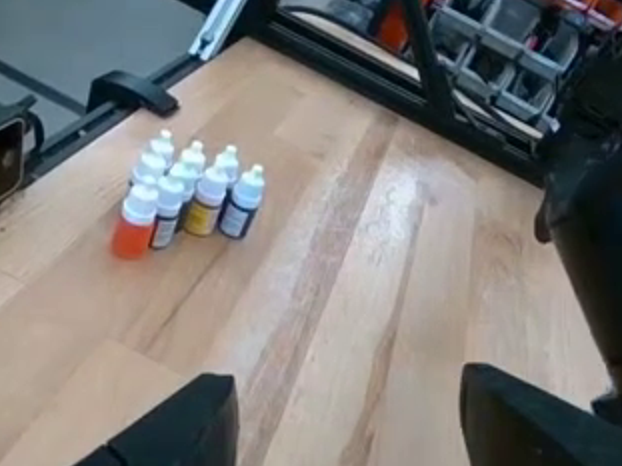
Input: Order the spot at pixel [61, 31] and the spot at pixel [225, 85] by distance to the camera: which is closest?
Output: the spot at pixel [225, 85]
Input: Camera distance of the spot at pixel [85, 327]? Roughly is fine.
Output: 31 cm
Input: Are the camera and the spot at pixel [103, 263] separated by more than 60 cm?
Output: no
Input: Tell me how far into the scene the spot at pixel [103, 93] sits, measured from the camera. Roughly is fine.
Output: 49 cm
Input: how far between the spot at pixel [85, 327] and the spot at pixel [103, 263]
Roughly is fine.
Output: 5 cm
